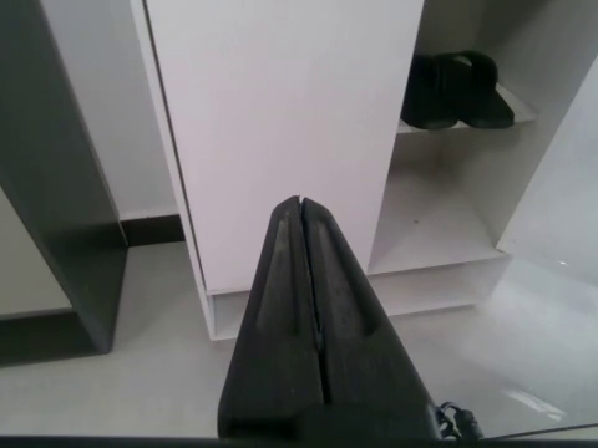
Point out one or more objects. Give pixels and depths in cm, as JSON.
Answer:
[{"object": "pale floor", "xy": [157, 386], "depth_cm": 66.5}]

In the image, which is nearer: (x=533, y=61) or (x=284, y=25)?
(x=284, y=25)

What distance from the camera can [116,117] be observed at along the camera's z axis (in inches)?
27.88

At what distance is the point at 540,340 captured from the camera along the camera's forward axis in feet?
2.539

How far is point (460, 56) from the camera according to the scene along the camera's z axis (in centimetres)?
67.4

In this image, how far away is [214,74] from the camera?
40.8 cm

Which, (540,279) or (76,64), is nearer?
(76,64)

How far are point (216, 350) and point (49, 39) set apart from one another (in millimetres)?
573

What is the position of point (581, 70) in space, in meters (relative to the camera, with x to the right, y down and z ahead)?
(0.342, -0.187, 0.521)

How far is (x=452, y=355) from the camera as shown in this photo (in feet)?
2.440

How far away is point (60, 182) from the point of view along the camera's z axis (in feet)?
1.903

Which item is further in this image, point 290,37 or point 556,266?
point 556,266

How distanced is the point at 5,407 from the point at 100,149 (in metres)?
0.469

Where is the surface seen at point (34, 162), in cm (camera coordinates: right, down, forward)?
(-34.7, -8.1, 50.7)

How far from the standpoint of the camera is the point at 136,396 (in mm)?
648

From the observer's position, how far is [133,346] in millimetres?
715

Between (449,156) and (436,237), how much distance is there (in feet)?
0.694

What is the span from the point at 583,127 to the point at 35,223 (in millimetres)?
705
